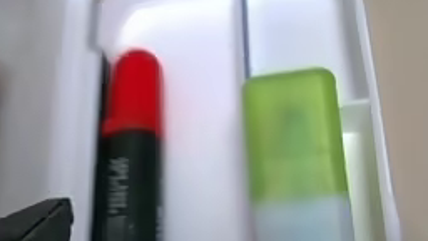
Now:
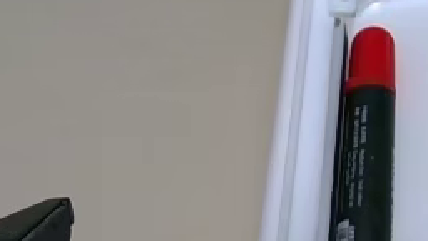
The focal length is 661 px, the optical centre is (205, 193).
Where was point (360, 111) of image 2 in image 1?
[118, 165]
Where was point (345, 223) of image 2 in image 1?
out of view
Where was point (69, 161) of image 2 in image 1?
out of view
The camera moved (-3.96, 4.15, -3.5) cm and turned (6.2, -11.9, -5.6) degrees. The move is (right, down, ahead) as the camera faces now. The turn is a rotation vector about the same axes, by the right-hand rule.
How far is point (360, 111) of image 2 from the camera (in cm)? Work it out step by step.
Same point in image 1: (118, 165)
Lens distortion: small
Without the rotation = (118, 165) rotated by (-6.2, 11.9, 5.6) degrees = (255, 235)
Disparity in y = 235 − 111 = 124 px
Pixels from centre = 235 − 193 = 42 px
Depth = (focal length × move down − pixels from centre × move ahead) / disparity = (661 × 4.15 − 42 × (-3.5)) / 124 = (2743.15 − (-147)) / 124 = 2890.15 / 124 = 23.3 cm
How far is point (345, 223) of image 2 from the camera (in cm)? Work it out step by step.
Same point in image 1: out of view, so can't triangulate
Depth by eye ≈ 21.1 cm
